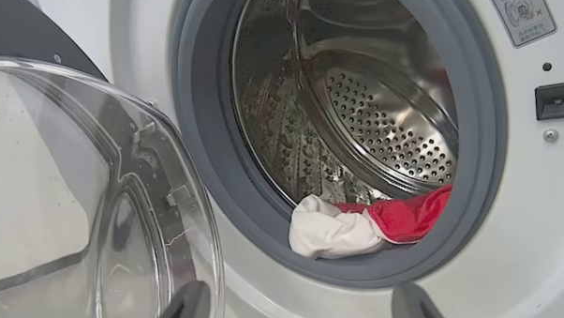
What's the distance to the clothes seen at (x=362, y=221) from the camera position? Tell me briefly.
The camera is 468 millimetres from the clothes seen at (x=362, y=221).
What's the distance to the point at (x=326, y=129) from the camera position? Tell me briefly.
The camera is 756 millimetres from the point at (x=326, y=129).
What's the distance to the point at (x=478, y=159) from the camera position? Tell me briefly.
The camera is 325 millimetres from the point at (x=478, y=159).
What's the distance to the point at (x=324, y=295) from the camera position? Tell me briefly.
The camera is 481 millimetres from the point at (x=324, y=295).
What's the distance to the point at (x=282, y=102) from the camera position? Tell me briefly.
The camera is 722 millimetres from the point at (x=282, y=102).
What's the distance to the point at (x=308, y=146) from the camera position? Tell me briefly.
The camera is 727 millimetres from the point at (x=308, y=146).
